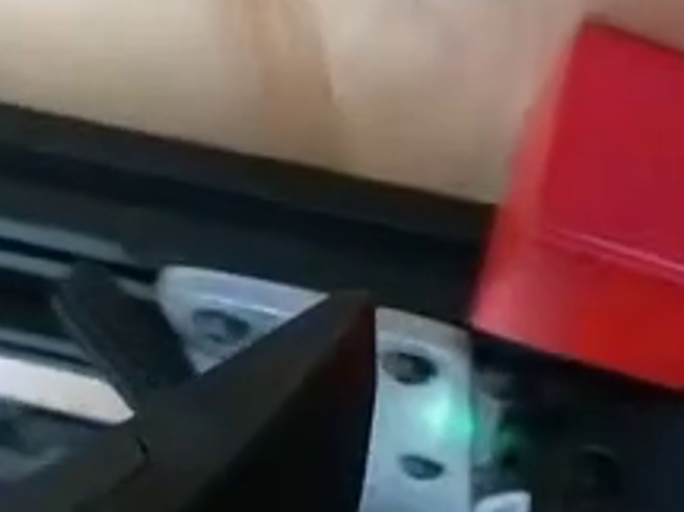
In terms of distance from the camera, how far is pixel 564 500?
0.135m

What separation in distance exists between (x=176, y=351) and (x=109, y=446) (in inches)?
3.79

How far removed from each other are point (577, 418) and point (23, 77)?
0.100 metres

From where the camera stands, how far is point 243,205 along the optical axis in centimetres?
16.6

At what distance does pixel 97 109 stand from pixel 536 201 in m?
0.089

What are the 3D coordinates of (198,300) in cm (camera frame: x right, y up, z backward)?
(-2.1, -0.6, -16.4)

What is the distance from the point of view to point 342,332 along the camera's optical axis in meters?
0.098

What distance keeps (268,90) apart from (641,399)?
69mm

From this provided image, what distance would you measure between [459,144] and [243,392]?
0.072 metres

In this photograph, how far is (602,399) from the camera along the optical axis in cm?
14.1

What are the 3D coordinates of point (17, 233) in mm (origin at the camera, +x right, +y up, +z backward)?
(-49, 4, -171)

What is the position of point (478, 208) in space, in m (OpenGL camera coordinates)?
(0.022, 0.007, -0.159)

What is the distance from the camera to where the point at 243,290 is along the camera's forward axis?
0.526ft

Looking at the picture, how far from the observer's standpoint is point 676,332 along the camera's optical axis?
114 mm

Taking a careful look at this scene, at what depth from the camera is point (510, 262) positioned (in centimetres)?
11.4

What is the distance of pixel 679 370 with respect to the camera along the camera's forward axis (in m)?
0.122

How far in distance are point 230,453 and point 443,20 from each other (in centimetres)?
6.8

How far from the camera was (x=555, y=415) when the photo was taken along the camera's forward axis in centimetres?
14.4
